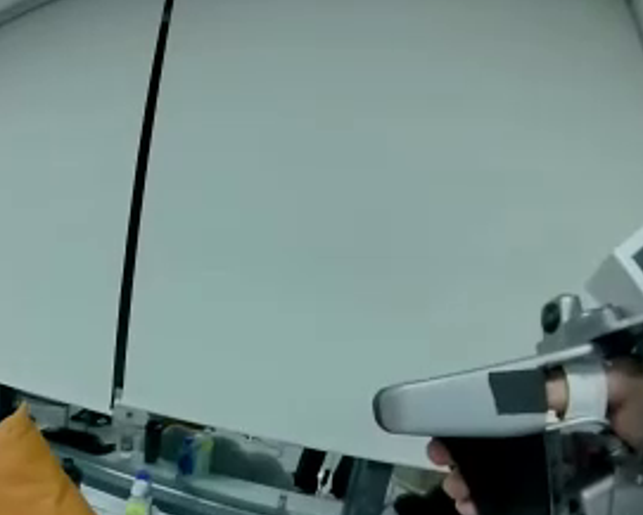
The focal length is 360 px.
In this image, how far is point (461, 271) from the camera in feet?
3.34

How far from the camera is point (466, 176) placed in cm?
107.0

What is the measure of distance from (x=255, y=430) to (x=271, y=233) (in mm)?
576

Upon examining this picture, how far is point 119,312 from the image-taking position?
1.01 meters

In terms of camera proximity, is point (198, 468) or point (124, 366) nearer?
point (124, 366)

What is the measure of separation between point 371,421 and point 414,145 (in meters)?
0.78

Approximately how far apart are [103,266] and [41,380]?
1.667 ft

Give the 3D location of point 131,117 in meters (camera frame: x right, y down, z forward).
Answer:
(-0.616, -0.523, 1.144)

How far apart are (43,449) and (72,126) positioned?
3.861 ft

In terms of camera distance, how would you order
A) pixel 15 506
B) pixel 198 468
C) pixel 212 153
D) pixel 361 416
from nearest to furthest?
pixel 15 506 → pixel 361 416 → pixel 212 153 → pixel 198 468

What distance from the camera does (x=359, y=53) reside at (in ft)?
3.79

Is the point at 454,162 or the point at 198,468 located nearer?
the point at 454,162

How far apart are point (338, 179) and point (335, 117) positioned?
0.646ft

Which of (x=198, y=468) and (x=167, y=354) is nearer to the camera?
(x=167, y=354)

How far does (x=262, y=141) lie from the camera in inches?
43.63

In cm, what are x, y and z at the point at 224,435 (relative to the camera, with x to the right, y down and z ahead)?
(-42.3, 82.4, 148.4)

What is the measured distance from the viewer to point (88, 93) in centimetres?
118.9

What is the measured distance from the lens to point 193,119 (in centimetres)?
113.2

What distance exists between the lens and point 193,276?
3.382ft

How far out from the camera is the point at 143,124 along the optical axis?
113.6cm

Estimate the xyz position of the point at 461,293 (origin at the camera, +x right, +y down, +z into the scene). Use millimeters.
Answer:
(380, 84, 1007)

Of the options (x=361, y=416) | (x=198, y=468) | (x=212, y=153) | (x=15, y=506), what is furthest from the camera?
(x=198, y=468)

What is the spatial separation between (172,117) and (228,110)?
0.638 ft
